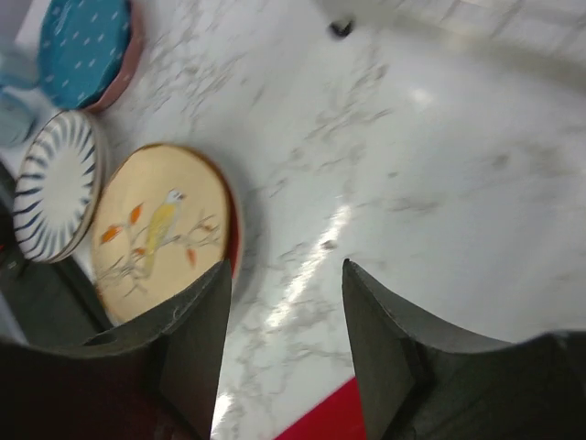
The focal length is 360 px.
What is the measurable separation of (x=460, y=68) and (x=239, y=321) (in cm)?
30.1

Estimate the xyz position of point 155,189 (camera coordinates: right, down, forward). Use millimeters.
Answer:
(-152, -35, 400)

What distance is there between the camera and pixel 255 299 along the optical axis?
13.83 inches

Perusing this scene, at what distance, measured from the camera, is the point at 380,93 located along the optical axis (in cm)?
31.8

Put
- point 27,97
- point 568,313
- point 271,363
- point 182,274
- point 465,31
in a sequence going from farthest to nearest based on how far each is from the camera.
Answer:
1. point 27,97
2. point 182,274
3. point 271,363
4. point 465,31
5. point 568,313

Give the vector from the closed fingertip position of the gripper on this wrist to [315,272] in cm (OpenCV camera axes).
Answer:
(2.4, 2.6, 17.6)

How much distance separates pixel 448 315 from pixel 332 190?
14.1cm

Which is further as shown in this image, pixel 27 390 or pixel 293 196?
pixel 293 196

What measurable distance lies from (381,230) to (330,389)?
0.142 meters

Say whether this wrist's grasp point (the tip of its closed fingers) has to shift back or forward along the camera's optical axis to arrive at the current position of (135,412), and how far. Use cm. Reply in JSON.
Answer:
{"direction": "back", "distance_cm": 8.9}

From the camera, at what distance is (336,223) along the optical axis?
32.2 centimetres

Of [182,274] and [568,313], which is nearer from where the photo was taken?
[568,313]

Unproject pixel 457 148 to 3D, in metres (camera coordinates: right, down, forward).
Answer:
(0.132, -0.058, 0.283)

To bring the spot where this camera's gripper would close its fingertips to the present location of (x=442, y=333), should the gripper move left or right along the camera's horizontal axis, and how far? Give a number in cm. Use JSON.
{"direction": "right", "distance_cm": 3.4}

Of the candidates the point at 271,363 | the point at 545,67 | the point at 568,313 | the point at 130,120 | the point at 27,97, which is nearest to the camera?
the point at 568,313

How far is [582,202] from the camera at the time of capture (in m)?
0.241

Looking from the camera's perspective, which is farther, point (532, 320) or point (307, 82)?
point (307, 82)

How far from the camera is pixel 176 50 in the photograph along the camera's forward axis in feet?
1.489

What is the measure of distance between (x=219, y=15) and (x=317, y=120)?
20.4cm

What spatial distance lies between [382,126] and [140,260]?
29.3 centimetres

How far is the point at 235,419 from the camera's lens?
345 mm

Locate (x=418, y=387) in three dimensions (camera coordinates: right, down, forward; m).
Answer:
(0.022, 0.028, 0.060)

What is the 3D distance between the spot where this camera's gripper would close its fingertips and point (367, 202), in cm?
18.0

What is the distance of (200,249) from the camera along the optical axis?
35.9 cm

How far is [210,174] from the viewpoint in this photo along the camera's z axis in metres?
0.348

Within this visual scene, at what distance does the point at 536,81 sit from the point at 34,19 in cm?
79.5

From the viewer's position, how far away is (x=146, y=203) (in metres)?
0.406
